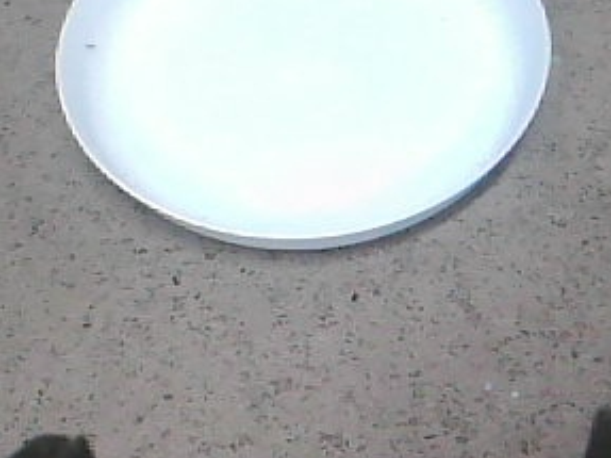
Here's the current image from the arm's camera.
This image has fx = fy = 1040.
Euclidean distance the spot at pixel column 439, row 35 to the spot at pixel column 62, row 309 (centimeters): 18.0
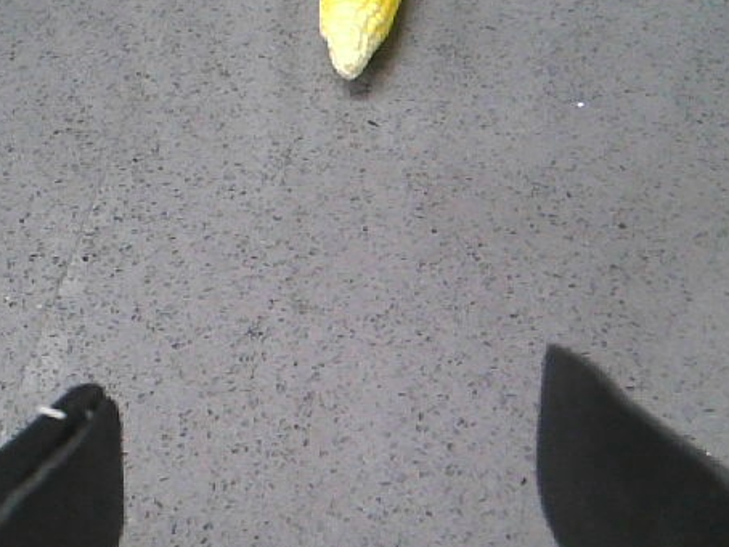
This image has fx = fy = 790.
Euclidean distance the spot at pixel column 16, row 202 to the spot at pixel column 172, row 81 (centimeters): 10.5
